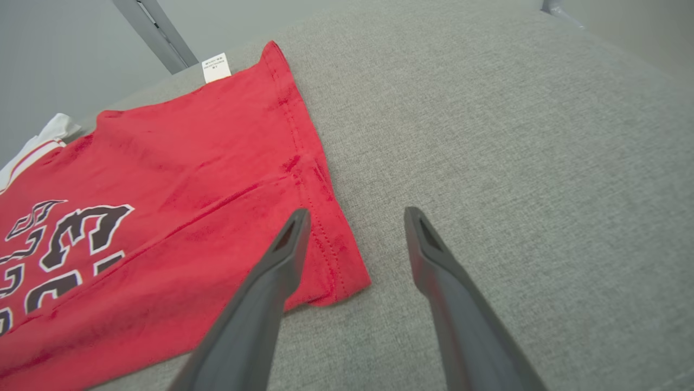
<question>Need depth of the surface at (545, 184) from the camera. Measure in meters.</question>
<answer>0.137 meters</answer>
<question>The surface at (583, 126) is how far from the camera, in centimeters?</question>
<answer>15.0 centimeters</answer>
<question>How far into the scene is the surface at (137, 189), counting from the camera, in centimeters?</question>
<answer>19.7 centimeters</answer>
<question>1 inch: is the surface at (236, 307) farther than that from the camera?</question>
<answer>yes</answer>
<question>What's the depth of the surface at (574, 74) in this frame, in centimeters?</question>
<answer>17.5 centimeters</answer>
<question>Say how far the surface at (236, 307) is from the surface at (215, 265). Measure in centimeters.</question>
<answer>7.9 centimeters</answer>
